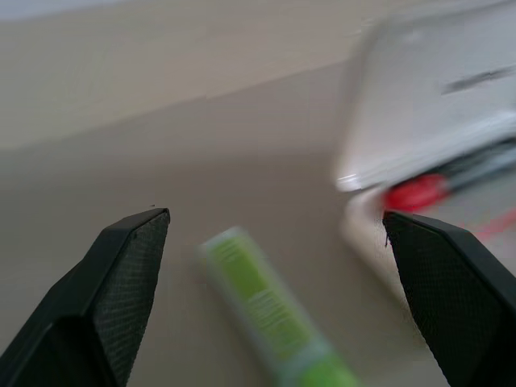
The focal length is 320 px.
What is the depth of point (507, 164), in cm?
19.0
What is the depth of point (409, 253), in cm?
8.7
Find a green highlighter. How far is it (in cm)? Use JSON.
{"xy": [280, 344], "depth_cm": 12.1}
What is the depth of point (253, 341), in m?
0.125
